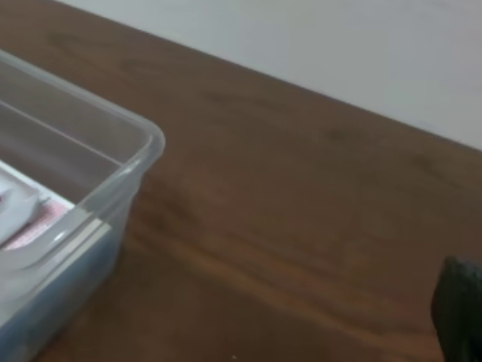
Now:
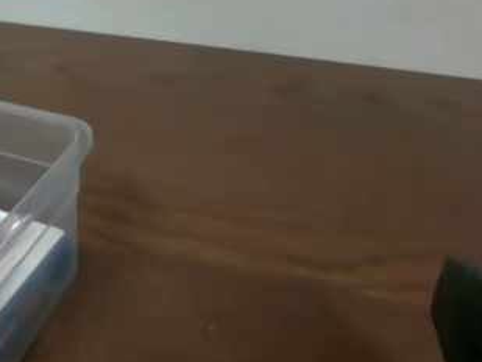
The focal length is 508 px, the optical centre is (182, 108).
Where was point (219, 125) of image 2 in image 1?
[267, 156]
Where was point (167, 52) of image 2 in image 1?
[227, 71]
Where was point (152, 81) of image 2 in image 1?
[208, 97]
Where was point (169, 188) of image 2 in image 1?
[211, 207]
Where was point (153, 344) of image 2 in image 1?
[175, 359]
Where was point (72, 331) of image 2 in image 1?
[99, 326]
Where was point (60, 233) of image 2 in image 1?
[107, 229]
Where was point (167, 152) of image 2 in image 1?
[214, 171]
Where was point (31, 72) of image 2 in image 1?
[95, 62]
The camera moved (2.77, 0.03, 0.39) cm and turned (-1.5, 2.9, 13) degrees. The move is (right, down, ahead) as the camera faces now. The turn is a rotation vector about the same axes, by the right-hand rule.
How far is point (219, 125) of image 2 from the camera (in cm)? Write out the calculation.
Match in image 1: (267, 156)
Lens distortion: small
Without the rotation = (267, 156) rotated by (1.5, -2.9, -13) degrees = (248, 125)
Disparity in x = 248 − 219 = 29 px
Pixels from centre = 248 − 182 = 66 px
Depth = (focal length × move right − pixels from centre × move ahead) ÷ disparity = (508 × 2.77 − 66 × 0.39) ÷ 29 = (1407.16 − 25.74) ÷ 29 = 1381.42 ÷ 29 = 47.6 cm
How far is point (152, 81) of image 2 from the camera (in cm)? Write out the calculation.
Match in image 1: (208, 97)
Lens distortion: small
Without the rotation = (208, 97) rotated by (1.5, -2.9, -13) degrees = (178, 81)
Disparity in x = 178 − 152 = 26 px
Pixels from centre = 178 − 182 = -4 px
Depth = (focal length × move right − pixels from centre × move ahead) ÷ disparity = (508 × 2.77 − (-4) × 0.39) ÷ 26 = (1407.16 − (-1.56)) ÷ 26 = 1408.72 ÷ 26 = 54.2 cm
